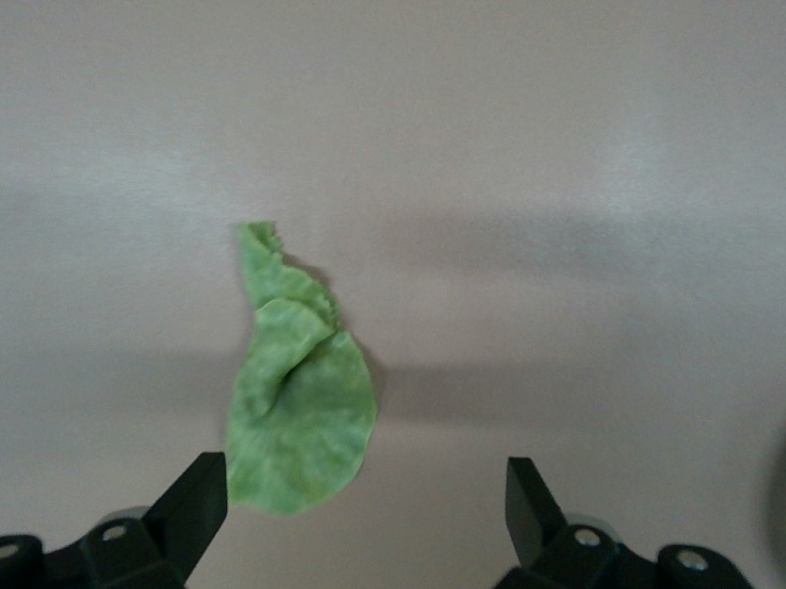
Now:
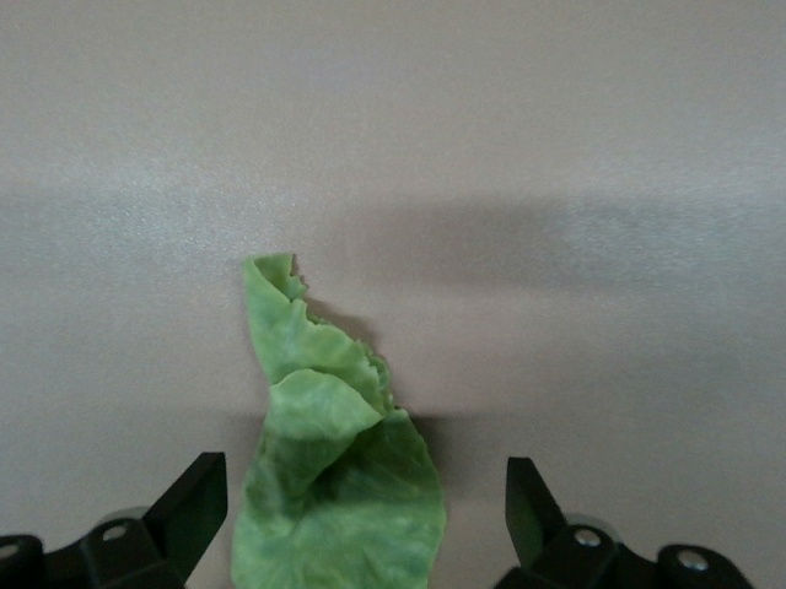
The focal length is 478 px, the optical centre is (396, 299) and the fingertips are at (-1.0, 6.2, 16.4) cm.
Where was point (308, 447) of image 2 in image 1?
[280, 353]
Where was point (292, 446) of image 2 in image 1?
[269, 352]
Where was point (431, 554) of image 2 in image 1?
[366, 435]
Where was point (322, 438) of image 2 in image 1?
[289, 346]
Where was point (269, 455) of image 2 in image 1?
[253, 360]
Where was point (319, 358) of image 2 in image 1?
[290, 292]
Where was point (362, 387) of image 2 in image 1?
[319, 313]
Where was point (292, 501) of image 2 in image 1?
[269, 390]
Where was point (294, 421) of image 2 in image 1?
[270, 334]
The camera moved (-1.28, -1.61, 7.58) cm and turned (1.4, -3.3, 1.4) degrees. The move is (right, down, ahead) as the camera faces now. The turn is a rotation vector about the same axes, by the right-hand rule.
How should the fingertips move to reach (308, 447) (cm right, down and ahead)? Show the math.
Match in image 1: (280, 353)
Lens distortion: small
Corrected for the turn = (280, 353) rotated by (-1.4, 3.3, -1.4) degrees = (310, 367)
Parallax in y = 367 − 447 = -80 px
Pixels from centre = 367 − 299 = 68 px
Depth = (focal length × move down − pixels from centre × move ahead) ÷ parallax = (478 × (-1.61) − 68 × 7.58) ÷ (-80) = (-769.58 − 515.44) ÷ (-80) = -1285.02 ÷ (-80) = 16.1 cm
Right of the camera = (x − centre x) × depth ÷ focal length = (308 − 396) × 16.1 ÷ 478 = -3.0 cm
Down from the camera = (y − centre y) × depth ÷ focal length = (447 − 299) × 16.1 ÷ 478 = 5.0 cm
From the fingertips = (right, down, depth) − fingertips = (-3.0, 5.0, 16.1) − (-1.0, 6.2, 16.4) = (-2.0, -1.2, -0.3) cm
Between the fingers? maybe
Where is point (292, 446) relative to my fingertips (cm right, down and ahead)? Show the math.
Match in image 1: (269, 352)
Lens distortion: small
Corrected for the turn = (269, 352) rotated by (-1.4, 3.3, -1.4) degrees = (299, 366)
Parallax in y = 366 − 446 = -80 px
Pixels from centre = 366 − 299 = 67 px
Depth = (focal length × move down − pixels from centre × move ahead) ÷ parallax = (478 × (-1.61) − 67 × 7.58) ÷ (-80) = (-769.58 − 507.86) ÷ (-80) = -1277.44 ÷ (-80) = 16.0 cm
Right of the camera = (x − centre x) × depth ÷ focal length = (292 − 396) × 16.0 ÷ 478 = -3.5 cm
Down from the camera = (y − centre y) × depth ÷ focal length = (446 − 299) × 16.0 ÷ 478 = 4.9 cm
From the fingertips = (right, down, depth) − fingertips = (-3.5, 4.9, 16.0) − (-1.0, 6.2, 16.4) = (-2.5, -1.3, -0.4) cm
Between the fingers? maybe
